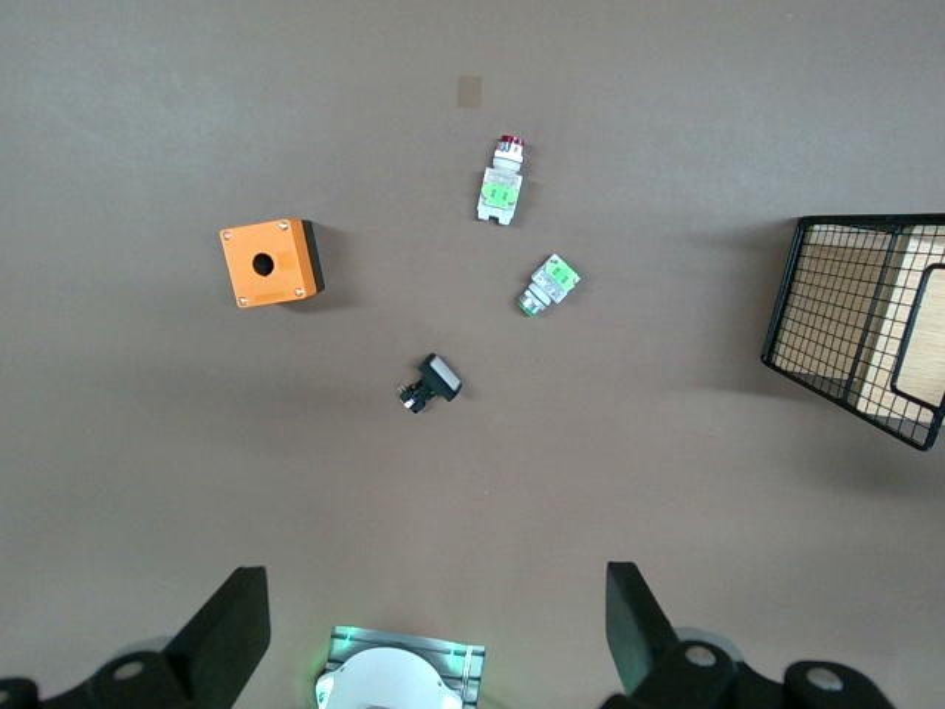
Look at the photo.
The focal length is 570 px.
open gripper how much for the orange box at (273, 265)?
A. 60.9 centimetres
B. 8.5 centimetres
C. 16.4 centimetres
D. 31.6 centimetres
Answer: B
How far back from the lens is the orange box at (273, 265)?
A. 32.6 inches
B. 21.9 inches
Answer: B
